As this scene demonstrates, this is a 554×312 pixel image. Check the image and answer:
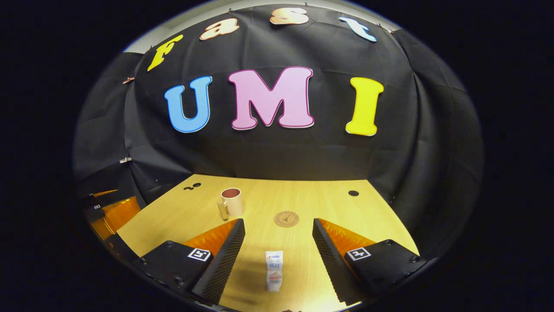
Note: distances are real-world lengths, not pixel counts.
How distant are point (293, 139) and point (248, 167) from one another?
0.295m

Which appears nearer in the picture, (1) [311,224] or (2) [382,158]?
(1) [311,224]

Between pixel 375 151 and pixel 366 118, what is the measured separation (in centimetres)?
19.6

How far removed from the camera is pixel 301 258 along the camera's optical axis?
0.284m

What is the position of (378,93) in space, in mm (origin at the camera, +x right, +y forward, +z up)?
(462, 441, 343)

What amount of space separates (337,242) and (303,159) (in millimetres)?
584

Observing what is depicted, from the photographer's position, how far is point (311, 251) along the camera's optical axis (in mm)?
308

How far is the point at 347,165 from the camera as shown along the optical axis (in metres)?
0.649

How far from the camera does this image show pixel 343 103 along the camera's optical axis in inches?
19.75

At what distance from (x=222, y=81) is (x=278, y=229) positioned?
710 millimetres

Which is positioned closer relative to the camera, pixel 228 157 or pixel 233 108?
pixel 233 108

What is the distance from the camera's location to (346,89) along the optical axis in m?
0.468

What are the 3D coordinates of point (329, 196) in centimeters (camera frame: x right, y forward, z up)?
(23.7, 58.5, -18.9)

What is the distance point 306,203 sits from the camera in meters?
0.551

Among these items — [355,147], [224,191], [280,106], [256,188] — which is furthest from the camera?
[256,188]

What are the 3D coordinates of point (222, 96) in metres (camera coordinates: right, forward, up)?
(-0.245, 0.527, 0.321)

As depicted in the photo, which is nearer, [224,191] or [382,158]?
[224,191]

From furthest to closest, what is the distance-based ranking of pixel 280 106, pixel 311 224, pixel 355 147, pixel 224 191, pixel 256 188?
1. pixel 256 188
2. pixel 355 147
3. pixel 280 106
4. pixel 224 191
5. pixel 311 224

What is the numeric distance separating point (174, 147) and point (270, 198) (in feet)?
2.173

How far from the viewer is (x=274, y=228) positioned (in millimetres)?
420

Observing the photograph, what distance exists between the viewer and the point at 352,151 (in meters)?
0.601

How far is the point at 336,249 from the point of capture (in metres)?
0.077

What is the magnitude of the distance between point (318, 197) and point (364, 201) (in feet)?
0.701
